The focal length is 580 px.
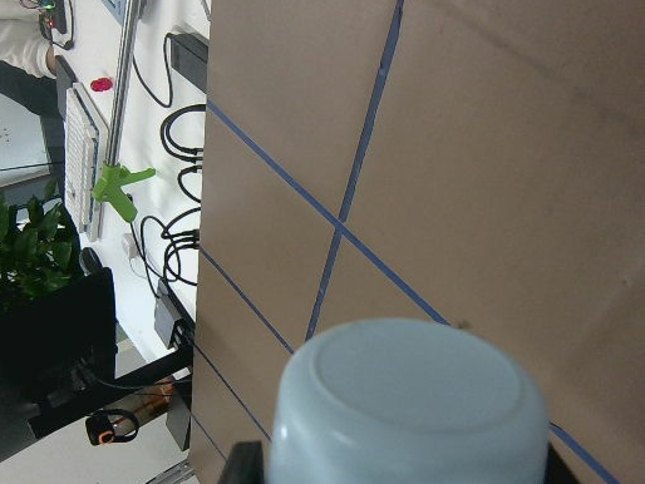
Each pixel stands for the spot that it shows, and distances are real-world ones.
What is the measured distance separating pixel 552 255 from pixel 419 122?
14.2 centimetres

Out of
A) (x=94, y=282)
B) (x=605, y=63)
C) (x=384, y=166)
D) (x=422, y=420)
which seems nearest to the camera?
(x=422, y=420)

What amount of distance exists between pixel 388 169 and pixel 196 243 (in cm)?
50.8

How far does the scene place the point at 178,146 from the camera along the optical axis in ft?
2.65

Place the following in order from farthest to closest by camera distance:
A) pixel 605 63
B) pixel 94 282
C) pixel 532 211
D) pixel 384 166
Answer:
pixel 94 282, pixel 384 166, pixel 532 211, pixel 605 63

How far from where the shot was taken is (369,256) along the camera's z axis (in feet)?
1.83

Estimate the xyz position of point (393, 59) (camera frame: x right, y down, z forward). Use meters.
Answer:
(0.054, -0.140, 0.449)

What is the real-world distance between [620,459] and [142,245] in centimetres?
102.4

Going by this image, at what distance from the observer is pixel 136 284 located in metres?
1.38

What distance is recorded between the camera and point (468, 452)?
0.10 metres

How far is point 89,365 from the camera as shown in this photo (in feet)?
3.71

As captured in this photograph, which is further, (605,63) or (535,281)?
(535,281)

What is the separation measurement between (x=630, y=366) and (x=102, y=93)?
1008 millimetres

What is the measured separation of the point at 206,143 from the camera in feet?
2.37

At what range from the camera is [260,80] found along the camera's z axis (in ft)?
1.94

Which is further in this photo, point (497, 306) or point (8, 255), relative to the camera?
point (8, 255)

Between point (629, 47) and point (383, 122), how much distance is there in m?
0.20

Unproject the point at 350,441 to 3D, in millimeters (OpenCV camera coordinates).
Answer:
(5, 36, 105)

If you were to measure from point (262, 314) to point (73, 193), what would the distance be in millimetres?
861

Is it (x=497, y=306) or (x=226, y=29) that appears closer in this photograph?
(x=497, y=306)

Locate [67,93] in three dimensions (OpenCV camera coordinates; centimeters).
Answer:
(-51.3, -29.9, 120.2)

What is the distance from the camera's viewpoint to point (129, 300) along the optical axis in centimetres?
146.3

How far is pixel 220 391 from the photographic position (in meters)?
1.01
